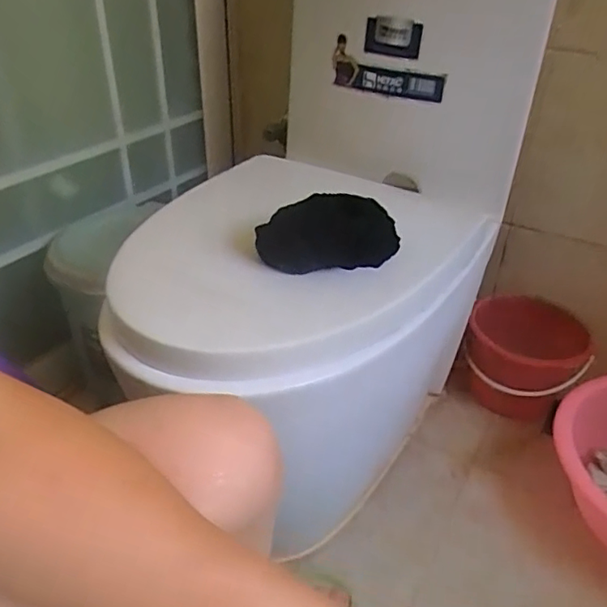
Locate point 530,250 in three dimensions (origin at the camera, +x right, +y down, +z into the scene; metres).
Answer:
(0.450, -0.106, 1.106)

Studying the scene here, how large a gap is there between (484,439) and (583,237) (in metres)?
0.44

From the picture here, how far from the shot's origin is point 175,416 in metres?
0.35

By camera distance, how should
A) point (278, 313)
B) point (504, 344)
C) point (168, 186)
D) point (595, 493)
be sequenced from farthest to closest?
point (168, 186) > point (504, 344) > point (595, 493) > point (278, 313)

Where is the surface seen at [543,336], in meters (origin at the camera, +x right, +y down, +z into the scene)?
(0.412, 0.057, 0.957)

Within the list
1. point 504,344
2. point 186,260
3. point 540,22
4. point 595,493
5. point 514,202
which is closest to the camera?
point 186,260

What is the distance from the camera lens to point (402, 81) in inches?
31.25

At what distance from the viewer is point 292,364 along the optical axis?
1.660 feet

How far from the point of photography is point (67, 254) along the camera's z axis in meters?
0.88

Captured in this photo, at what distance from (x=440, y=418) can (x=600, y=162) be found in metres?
0.55

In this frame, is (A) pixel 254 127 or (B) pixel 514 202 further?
(A) pixel 254 127

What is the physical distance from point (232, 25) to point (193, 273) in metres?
0.84

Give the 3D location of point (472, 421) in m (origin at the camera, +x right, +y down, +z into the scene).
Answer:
(0.314, 0.221, 1.039)

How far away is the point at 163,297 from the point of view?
55.7cm

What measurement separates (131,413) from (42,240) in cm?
66.0

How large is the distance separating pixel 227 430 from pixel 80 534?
11.7 cm

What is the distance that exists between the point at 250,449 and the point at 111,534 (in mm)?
110

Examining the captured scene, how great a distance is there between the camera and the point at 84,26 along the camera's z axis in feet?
3.15

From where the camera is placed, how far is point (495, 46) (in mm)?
743

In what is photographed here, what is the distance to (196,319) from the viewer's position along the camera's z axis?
1.722ft

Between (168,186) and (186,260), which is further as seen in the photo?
(168,186)

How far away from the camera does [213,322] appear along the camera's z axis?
1.712 feet

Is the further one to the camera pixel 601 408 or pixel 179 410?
pixel 601 408
